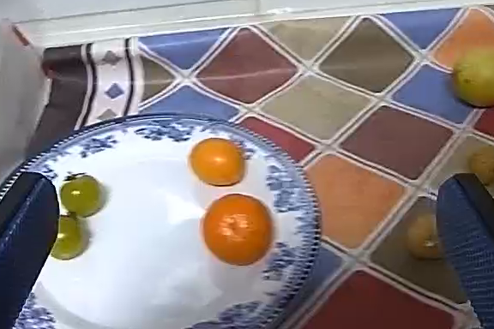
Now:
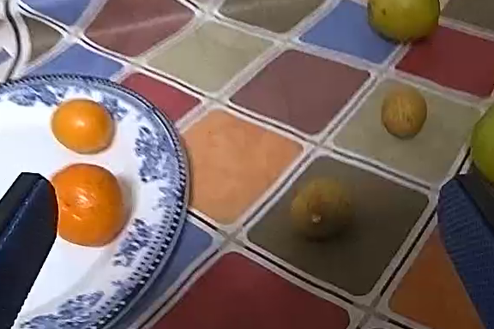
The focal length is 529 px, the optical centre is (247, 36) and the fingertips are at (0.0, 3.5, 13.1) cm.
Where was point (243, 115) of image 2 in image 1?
[352, 160]
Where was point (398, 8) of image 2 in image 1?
[480, 77]
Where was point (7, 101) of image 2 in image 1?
[133, 134]
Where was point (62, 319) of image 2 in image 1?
[224, 324]
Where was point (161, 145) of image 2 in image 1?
[292, 182]
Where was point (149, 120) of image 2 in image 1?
[277, 160]
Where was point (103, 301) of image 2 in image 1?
[260, 308]
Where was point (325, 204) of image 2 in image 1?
[437, 232]
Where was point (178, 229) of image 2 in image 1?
[317, 251]
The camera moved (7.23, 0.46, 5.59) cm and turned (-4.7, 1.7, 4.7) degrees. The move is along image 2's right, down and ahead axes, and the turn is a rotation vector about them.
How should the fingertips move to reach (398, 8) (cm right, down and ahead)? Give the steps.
Same point in image 1: (480, 77)
Lens distortion: too large to triangulate
Depth by eye ≈ 33.4 cm
Right of the camera ≈ 9.8 cm
Down from the camera ≈ -1.8 cm
From the fingertips = (right, down, depth) - fingertips = (9.8, -1.8, 33.4) - (0.0, 3.5, 13.1) = (9.8, -5.3, 20.3) cm
Between the fingers? no
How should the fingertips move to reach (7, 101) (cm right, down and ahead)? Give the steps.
Same point in image 1: (133, 134)
Lens distortion: too large to triangulate
Depth by eye ≈ 33.3 cm
Right of the camera ≈ -16.4 cm
Down from the camera ≈ 4.5 cm
From the fingertips = (right, down, depth) - fingertips = (-16.4, 4.5, 33.3) - (0.0, 3.5, 13.1) = (-16.4, 1.0, 20.2) cm
Between the fingers? no
